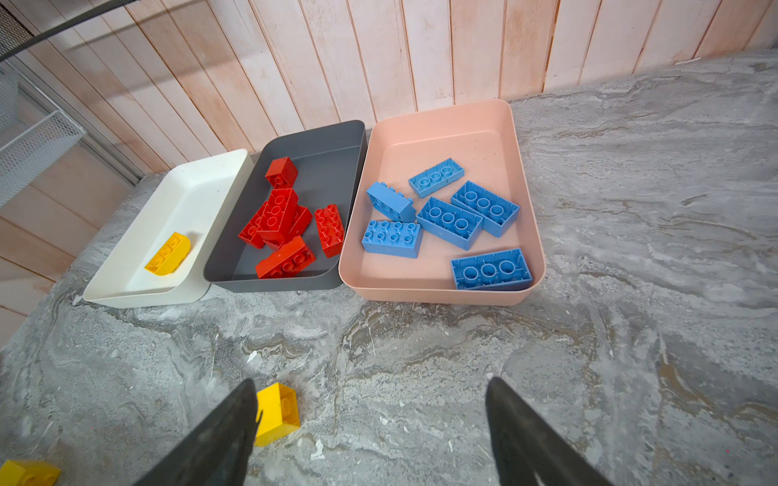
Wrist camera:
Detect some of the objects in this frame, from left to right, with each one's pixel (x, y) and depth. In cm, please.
yellow toy brick: [169, 257]; 40.2 cm
white plastic tray: [195, 200]; 51.5 cm
red toy brick: [249, 234]; 38.0 cm
red toy brick: [276, 220]; 33.9 cm
yellow toy brick: [277, 406]; 22.7 cm
red toy brick: [281, 173]; 42.4 cm
red toy brick: [295, 256]; 32.7 cm
red toy brick: [303, 217]; 36.4 cm
dark gray plastic tray: [329, 160]; 46.3 cm
red toy brick: [330, 228]; 34.4 cm
blue toy brick: [392, 204]; 31.8 cm
blue toy brick: [397, 239]; 29.8 cm
blue toy brick: [433, 179]; 34.5 cm
blue toy brick: [460, 227]; 29.4 cm
pink plastic tray: [480, 137]; 38.9 cm
blue toy brick: [499, 213]; 28.9 cm
blue toy brick: [507, 270]; 25.6 cm

